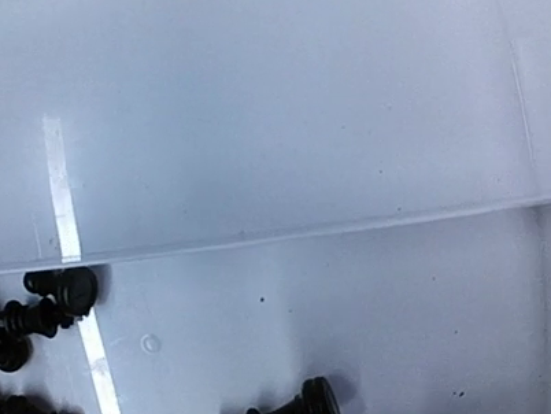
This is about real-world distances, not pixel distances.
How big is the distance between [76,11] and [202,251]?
92 mm

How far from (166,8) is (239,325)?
0.336 ft

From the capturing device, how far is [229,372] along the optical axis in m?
0.136

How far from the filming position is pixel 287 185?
13.7 centimetres

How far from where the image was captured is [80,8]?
0.139 meters

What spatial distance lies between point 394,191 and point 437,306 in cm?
3.8

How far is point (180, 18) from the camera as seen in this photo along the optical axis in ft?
0.454

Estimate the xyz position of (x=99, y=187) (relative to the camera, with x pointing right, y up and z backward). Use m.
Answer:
(-0.055, 0.006, -0.138)

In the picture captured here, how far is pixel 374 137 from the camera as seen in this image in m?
0.136

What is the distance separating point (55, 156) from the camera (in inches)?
5.46

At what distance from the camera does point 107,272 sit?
138 millimetres

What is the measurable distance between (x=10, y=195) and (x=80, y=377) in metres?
0.065

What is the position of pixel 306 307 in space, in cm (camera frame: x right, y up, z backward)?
(0.9, -3.0, -13.6)

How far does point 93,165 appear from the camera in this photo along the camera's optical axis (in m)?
0.138

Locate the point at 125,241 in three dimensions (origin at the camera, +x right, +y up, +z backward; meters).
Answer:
(-0.046, -0.011, -0.138)

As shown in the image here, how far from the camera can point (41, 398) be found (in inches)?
5.43

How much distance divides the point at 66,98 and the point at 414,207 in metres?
0.116

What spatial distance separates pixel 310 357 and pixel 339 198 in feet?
0.160
